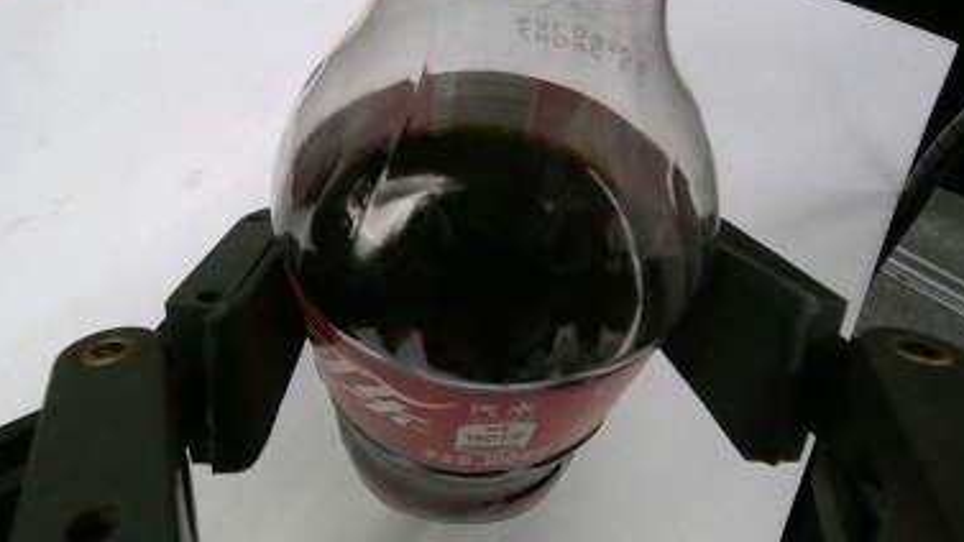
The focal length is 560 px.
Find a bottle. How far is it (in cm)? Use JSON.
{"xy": [494, 182], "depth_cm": 6.5}
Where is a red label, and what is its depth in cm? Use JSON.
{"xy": [458, 430], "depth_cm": 8.0}
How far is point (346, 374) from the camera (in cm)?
8.2
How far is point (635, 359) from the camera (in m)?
0.075
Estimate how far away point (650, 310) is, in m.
0.073
